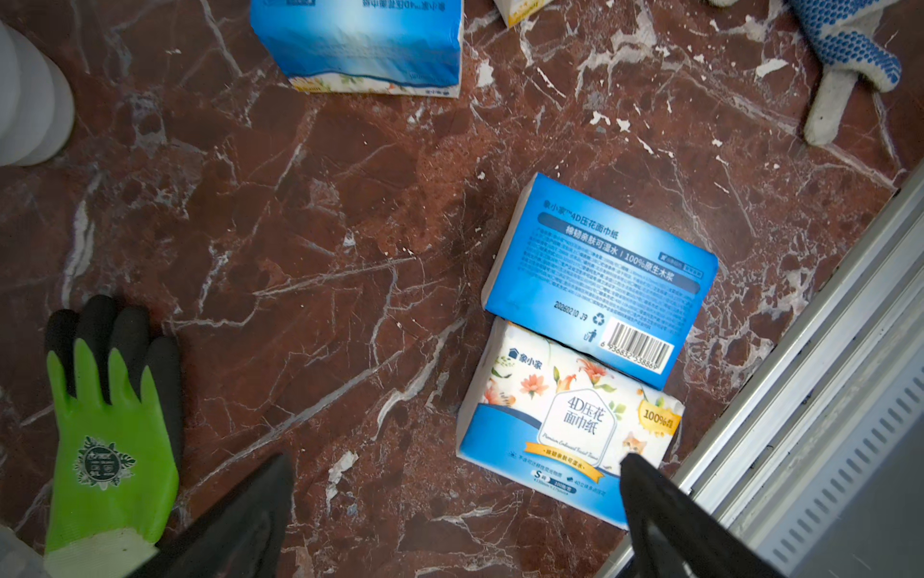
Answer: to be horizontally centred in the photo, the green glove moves right.
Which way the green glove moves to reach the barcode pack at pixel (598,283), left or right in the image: right.
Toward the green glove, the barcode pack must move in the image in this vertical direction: down.
